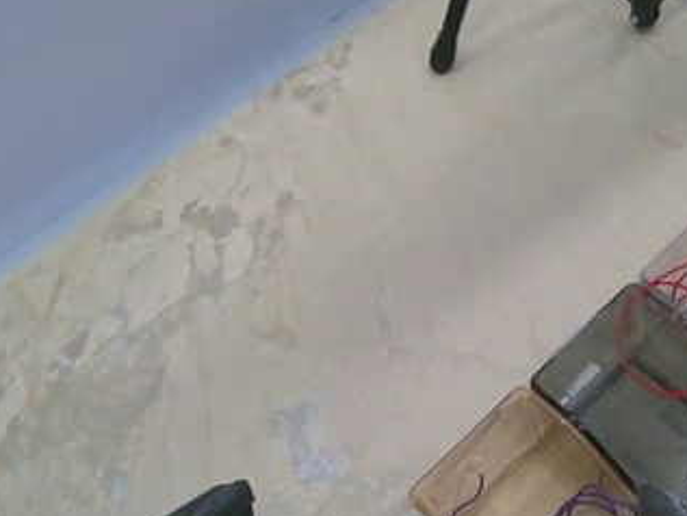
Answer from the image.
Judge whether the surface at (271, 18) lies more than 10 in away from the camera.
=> Yes
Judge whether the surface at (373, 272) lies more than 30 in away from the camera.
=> No
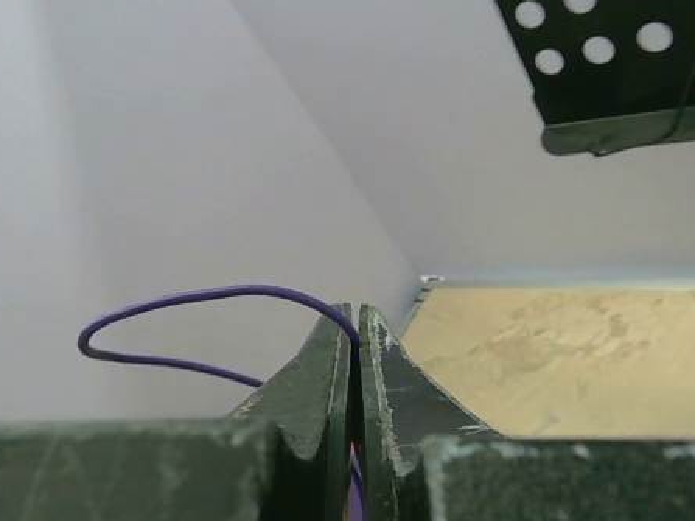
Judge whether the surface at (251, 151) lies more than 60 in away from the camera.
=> No
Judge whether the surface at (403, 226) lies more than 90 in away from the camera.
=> No
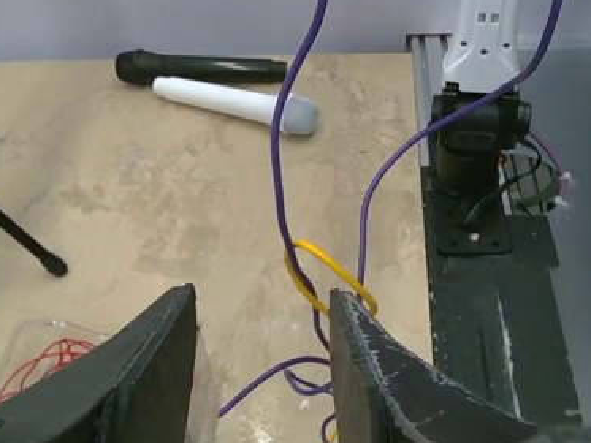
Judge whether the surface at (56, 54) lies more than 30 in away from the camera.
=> Yes
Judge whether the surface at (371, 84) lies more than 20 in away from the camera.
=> Yes
